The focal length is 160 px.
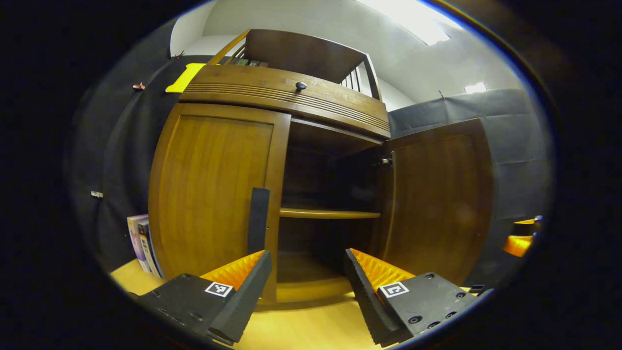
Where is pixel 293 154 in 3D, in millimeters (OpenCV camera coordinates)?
(-71, -98, 650)

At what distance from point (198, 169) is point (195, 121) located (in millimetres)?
118

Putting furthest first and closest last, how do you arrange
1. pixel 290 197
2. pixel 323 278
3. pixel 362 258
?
pixel 290 197 → pixel 323 278 → pixel 362 258

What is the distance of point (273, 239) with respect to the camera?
0.282 meters

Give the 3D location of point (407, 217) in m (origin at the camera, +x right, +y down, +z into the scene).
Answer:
(0.236, 0.117, 0.325)

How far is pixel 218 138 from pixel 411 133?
50.60 inches

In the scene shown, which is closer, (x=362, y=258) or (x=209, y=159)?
(x=362, y=258)

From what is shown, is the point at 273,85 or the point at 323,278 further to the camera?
the point at 323,278

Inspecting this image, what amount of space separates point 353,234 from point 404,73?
2.130 metres

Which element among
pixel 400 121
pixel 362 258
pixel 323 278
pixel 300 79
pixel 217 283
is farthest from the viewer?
pixel 400 121

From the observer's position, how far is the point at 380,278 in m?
0.080

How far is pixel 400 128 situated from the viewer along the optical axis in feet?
3.720

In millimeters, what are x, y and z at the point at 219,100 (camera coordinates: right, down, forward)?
(-196, -184, 270)

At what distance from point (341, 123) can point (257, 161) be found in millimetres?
224

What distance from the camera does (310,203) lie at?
0.658 m

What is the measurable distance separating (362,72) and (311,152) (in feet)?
4.894

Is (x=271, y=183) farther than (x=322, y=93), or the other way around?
(x=322, y=93)

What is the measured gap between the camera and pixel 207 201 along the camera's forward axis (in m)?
0.249

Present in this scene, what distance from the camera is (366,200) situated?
474 mm

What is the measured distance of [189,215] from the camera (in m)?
0.231

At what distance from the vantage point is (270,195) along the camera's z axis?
0.293m

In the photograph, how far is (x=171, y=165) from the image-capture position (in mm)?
224

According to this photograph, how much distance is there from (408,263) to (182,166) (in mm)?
561
